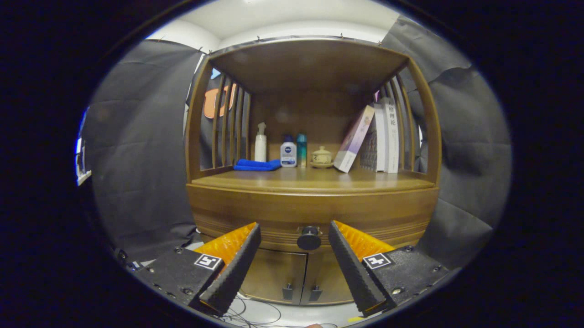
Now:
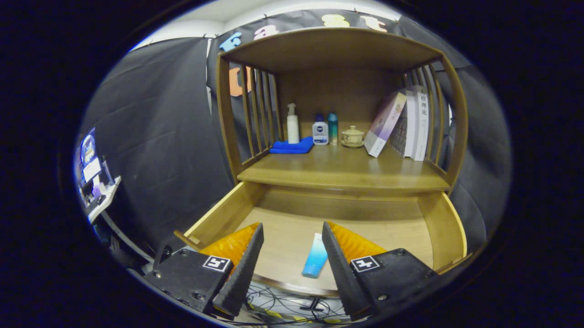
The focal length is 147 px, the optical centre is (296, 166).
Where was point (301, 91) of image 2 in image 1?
[272, 113]
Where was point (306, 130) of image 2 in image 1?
[274, 151]
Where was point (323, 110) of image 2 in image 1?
[293, 131]
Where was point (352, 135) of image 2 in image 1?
[321, 154]
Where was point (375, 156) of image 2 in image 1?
[345, 171]
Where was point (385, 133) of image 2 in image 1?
[355, 146]
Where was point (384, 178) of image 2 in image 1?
[359, 183]
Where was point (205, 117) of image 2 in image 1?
[177, 135]
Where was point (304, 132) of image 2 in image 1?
[271, 154]
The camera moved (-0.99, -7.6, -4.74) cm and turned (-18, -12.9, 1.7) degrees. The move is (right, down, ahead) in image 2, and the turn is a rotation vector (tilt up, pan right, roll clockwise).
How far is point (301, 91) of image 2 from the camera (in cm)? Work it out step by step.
Same point in image 1: (272, 113)
Lens distortion: too large to triangulate
Estimated depth ≈ 53.6 cm
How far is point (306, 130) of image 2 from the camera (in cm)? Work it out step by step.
Same point in image 1: (274, 151)
Lens distortion: too large to triangulate
Estimated depth ≈ 61.4 cm
